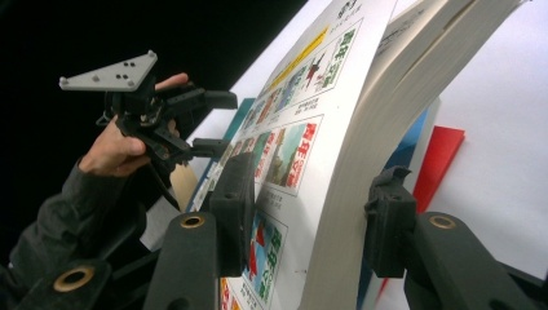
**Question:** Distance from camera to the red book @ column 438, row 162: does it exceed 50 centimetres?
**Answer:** No.

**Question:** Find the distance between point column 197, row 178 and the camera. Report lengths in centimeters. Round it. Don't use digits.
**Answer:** Forty-four centimetres.

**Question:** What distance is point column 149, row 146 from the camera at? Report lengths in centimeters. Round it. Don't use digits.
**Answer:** Thirty centimetres.

